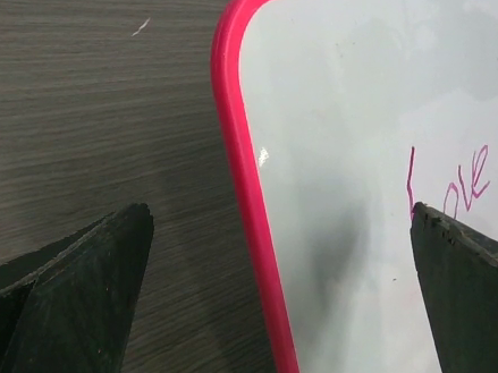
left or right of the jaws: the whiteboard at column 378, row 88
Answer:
right
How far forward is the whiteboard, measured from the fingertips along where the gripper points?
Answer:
~4.2 centimeters
